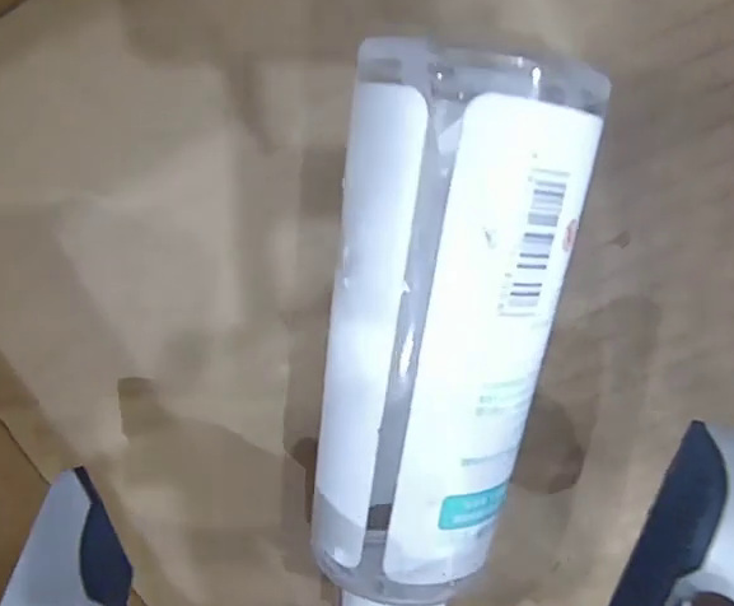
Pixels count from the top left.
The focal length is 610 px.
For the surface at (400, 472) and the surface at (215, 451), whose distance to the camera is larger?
surface at (215, 451)
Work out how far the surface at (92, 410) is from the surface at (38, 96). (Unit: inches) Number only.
2.7
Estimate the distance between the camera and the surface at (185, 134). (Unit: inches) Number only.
5.2
